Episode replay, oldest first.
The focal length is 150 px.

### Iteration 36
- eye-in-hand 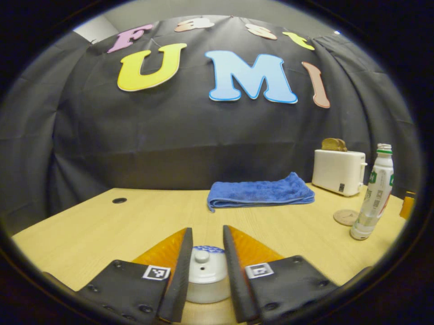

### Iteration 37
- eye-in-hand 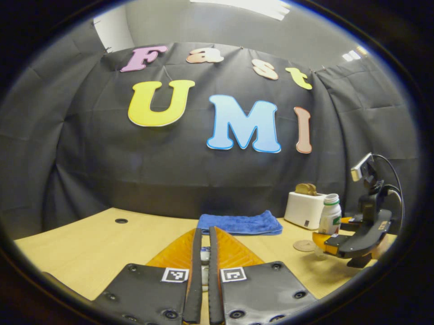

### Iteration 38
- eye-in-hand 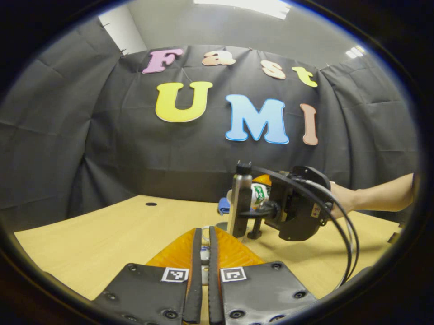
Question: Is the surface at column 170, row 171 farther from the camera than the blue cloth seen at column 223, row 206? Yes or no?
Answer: Yes

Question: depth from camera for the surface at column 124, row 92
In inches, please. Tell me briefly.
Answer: Depth: 29 inches.

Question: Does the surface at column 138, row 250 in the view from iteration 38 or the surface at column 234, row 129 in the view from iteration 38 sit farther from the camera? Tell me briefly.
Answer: The surface at column 234, row 129 in the view from iteration 38 is further away.

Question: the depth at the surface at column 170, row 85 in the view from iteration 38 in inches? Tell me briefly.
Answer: Close to 30 inches.

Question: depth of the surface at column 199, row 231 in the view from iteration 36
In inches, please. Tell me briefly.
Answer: It's about 11 inches away.

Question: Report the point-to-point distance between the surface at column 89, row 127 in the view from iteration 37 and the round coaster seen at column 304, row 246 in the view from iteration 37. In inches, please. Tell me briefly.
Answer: Around 45 inches.

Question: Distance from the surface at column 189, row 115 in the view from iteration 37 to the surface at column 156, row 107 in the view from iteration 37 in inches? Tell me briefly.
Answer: That's roughly 7 inches.

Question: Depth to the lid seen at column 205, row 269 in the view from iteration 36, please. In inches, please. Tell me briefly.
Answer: Roughly 3 inches from the viewpoint.

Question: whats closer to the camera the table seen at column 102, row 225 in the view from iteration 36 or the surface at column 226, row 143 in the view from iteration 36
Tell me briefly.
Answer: Looks like the table seen at column 102, row 225 in the view from iteration 36.

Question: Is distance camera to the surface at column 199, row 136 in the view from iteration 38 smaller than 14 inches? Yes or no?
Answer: No

